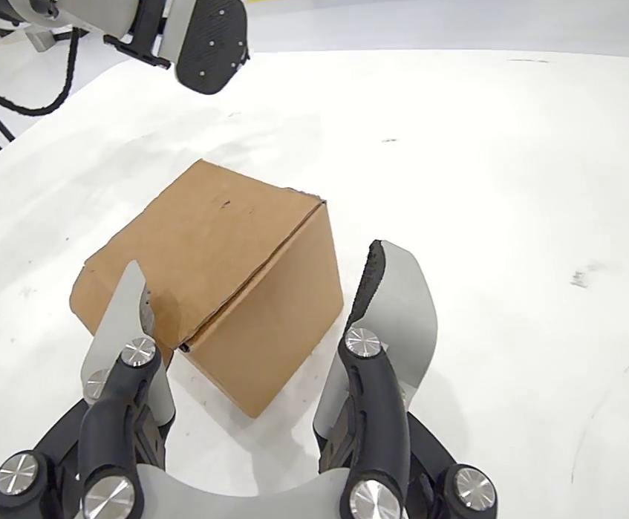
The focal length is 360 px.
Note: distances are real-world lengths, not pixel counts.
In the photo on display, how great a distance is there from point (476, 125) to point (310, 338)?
0.699 feet

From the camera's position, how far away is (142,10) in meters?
0.195

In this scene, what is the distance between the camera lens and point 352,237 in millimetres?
237

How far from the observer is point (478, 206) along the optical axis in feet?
0.768

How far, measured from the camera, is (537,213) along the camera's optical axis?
22.3 cm

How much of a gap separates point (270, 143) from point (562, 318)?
0.253m

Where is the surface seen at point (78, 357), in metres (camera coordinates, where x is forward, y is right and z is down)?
(0.214, -0.161, 0.068)

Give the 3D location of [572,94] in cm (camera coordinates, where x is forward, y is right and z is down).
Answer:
(28.4, 19.0, -12.1)

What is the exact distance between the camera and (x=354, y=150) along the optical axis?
0.294 m

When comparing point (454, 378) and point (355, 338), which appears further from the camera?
point (454, 378)

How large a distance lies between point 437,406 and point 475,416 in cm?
1.6

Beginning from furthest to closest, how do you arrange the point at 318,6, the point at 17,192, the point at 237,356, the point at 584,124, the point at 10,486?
the point at 318,6
the point at 17,192
the point at 584,124
the point at 237,356
the point at 10,486

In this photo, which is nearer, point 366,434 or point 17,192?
point 366,434

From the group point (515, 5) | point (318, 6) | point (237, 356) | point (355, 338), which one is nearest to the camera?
point (355, 338)

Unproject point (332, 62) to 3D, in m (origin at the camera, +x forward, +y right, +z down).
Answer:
(0.398, 0.015, -0.215)

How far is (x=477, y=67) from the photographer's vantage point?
332mm

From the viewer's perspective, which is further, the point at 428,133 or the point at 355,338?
the point at 428,133

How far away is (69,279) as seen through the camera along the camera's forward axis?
0.865 ft

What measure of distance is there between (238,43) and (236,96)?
0.194 meters

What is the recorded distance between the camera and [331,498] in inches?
2.35

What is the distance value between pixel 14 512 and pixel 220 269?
8.3cm

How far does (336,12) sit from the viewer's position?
7.255ft

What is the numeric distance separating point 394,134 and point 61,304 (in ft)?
0.975
